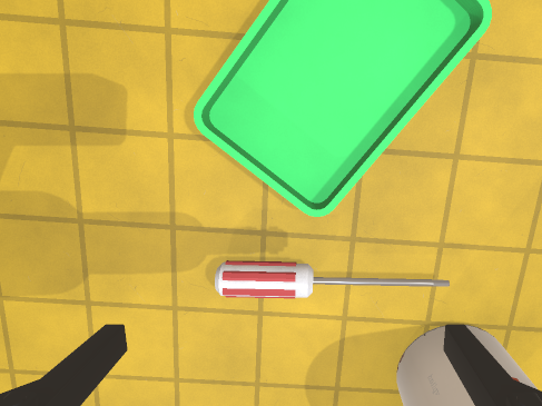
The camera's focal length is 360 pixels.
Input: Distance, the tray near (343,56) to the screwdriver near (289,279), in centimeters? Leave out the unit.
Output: 12.5
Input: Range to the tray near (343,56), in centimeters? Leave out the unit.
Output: 18.7
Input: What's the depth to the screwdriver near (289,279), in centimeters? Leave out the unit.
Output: 20.4
